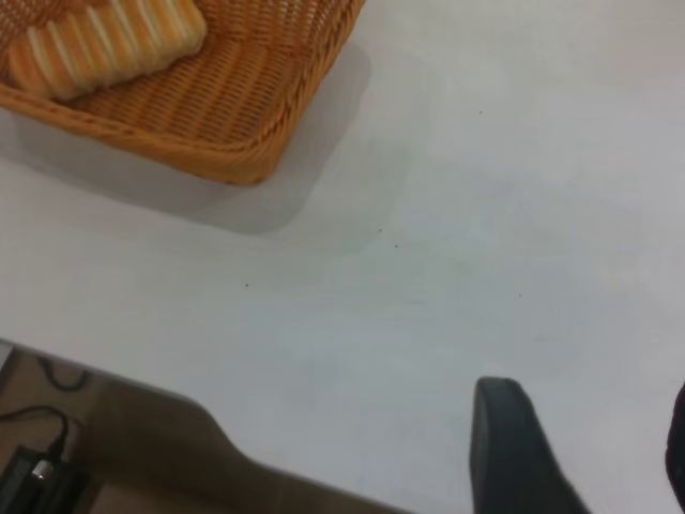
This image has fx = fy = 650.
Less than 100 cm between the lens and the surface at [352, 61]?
yes
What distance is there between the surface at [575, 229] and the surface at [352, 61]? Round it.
about 22 cm
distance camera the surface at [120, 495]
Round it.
about 119 cm
